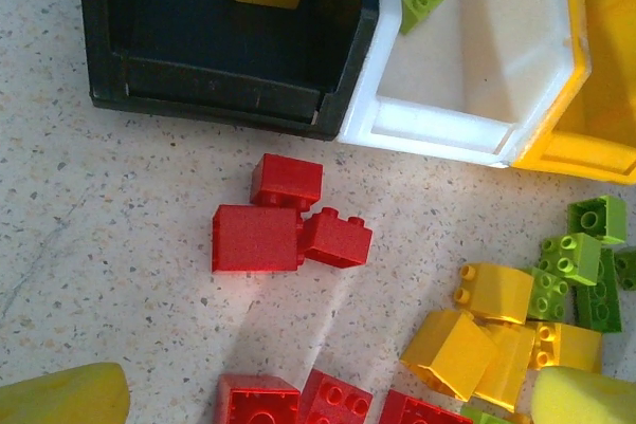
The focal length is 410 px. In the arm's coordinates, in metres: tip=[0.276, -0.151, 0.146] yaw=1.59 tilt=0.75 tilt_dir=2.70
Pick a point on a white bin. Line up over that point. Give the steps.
White bin: pixel (439, 130)
Where the gripper would land: (230, 342)
Error right in the image: about 0.106 m
Error up in the image: about 0.120 m
Image right, in the arm's axes = (cos(yaw), sin(yaw)) = (cos(1.59), sin(1.59)) = (-0.019, 1.000)
Image up, in the arm's axes = (-sin(yaw), cos(yaw)) = (-1.000, -0.019)
Move = error right * image right + error up * image up = 0.106 * (-0.019, 1.000) + 0.120 * (-1.000, -0.019) = (-0.122, 0.104) m
Goal = tip + move = (0.276, -0.151) + (-0.122, 0.104) = (0.154, -0.047) m
Length of the move = sqrt((-0.122)^2 + 0.104^2) = 0.160 m
Lined up before the move (within 0.02 m)? 0.160 >= 0.02, so no
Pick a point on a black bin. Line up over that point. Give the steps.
Black bin: pixel (197, 77)
Where the gripper would land: (230, 342)
Error right in the image: about -0.028 m
Error up in the image: about 0.123 m
Image right, in the arm's axes = (cos(yaw), sin(yaw)) = (cos(1.59), sin(1.59)) = (-0.019, 1.000)
Image up, in the arm's axes = (-sin(yaw), cos(yaw)) = (-1.000, -0.019)
Move = error right * image right + error up * image up = -0.028 * (-0.019, 1.000) + 0.123 * (-1.000, -0.019) = (-0.122, -0.030) m
Goal = tip + move = (0.276, -0.151) + (-0.122, -0.030) = (0.154, -0.181) m
Length of the move = sqrt((-0.122)^2 + (-0.030)^2) = 0.126 m
Lined up before the move (within 0.02 m)? 0.126 >= 0.02, so no
